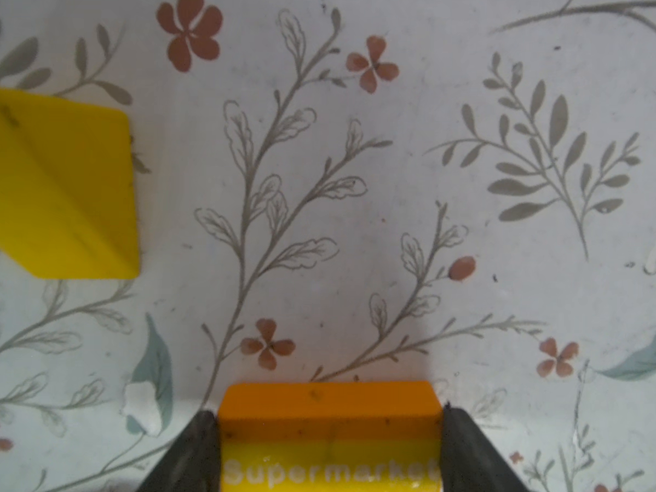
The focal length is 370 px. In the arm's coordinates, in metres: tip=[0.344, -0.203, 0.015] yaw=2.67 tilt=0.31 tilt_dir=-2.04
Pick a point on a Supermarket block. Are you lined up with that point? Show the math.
Supermarket block: pixel (327, 456)
Where the gripper would land: (330, 433)
Offset right in the image ≈ -0.001 m
Offset up in the image ≈ -0.003 m
Image right, in the arm's axes = (cos(yaw), sin(yaw)) = (cos(2.67), sin(2.67)) = (-0.891, 0.454)
Image up, in the arm's axes = (-sin(yaw), cos(yaw)) = (-0.454, -0.891)
Move = offset right · image right + offset up · image up = -0.001 · (-0.891, 0.454) + (-0.003) · (-0.454, -0.891) = (0.002, 0.002) m
Target = tip + move = (0.344, -0.203) + (0.002, 0.002) = (0.346, -0.201) m
Distance to move = √(0.002² + 0.002²) = 0.003 m
Lined up (within 0.02 m)? 0.003 < 0.02, so yes
